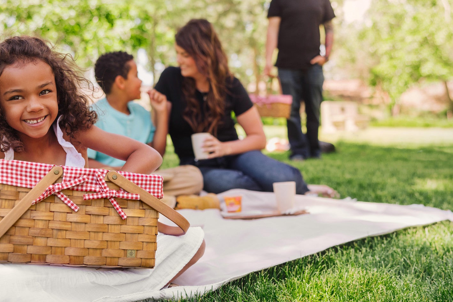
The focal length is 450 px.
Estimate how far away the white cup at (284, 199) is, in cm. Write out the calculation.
Opposite edges: (283, 181), (283, 212)
Actual span ~ 19.4 cm
Span in the image = 212 - 181 = 31 px
Distance from the camera = focal length * actual span / span in the image = 450 * 19.4 / 31 = 281.6 cm
